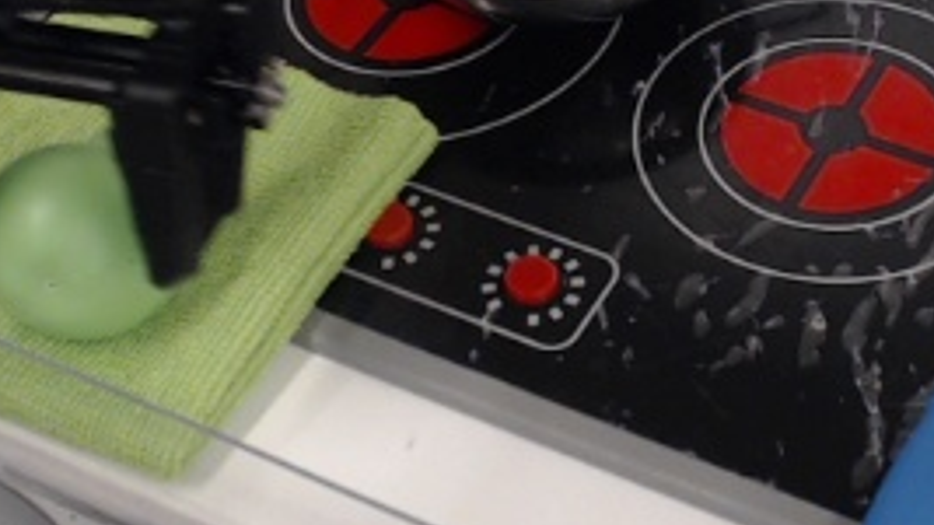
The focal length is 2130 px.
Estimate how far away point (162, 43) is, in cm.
37.7
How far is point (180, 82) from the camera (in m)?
0.374
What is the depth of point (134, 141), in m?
0.381
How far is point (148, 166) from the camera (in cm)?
38.4
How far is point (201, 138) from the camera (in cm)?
38.3
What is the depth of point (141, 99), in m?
0.374
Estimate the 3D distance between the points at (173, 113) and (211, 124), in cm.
1.3
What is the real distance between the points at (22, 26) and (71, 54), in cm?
1.4
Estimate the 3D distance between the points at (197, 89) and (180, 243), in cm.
3.5
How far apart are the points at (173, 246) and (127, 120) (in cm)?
3.1
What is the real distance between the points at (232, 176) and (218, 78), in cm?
4.0
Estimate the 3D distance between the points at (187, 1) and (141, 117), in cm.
2.4
